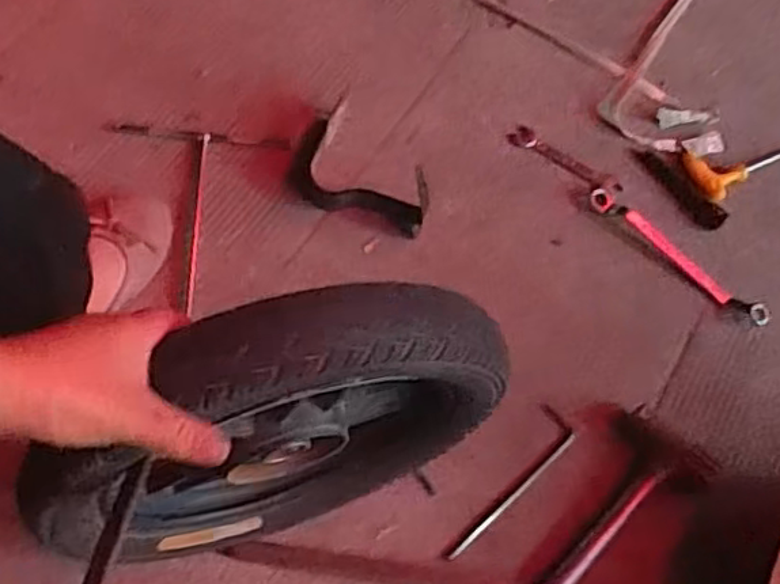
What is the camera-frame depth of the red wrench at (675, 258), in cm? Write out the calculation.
Opposite edges: (589, 193), (766, 324)
Actual size across the line of sight ~ 24.2 cm
Size in pixels = sqrt((766 - 589)**2 + (324 - 193)**2) = 220 px
Focal length ~ 830 px
Distance = focal length * actual size / size in pixels = 830 * 24.2 / 220 = 91.3 cm
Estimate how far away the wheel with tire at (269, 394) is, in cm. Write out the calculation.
Opposite edges: (17, 507), (499, 328)
Actual size across the line of sight ~ 36.5 cm
Size in pixels = sqrt((499 - 17)**2 + (507 - 328)**2) = 514 px
Distance = focal length * actual size / size in pixels = 830 * 36.5 / 514 = 58.9 cm
